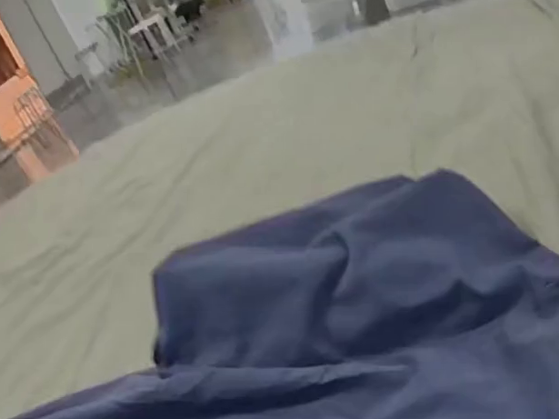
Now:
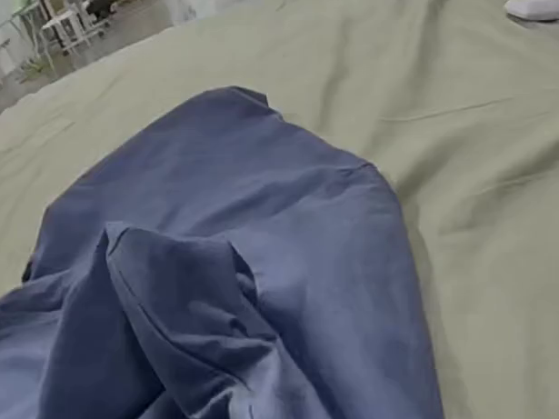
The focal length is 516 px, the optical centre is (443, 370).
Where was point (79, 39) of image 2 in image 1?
[168, 44]
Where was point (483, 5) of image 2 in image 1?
out of view
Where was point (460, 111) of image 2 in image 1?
out of view
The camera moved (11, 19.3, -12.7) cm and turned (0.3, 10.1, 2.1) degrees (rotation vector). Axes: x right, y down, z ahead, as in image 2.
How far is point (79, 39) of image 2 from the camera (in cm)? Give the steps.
Match in image 1: (168, 44)
Lens distortion: too large to triangulate
Depth by eye ≈ 362.1 cm
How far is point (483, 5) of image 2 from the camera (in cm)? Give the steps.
Match in image 1: out of view, so can't triangulate
Depth by eye ≈ 47.9 cm
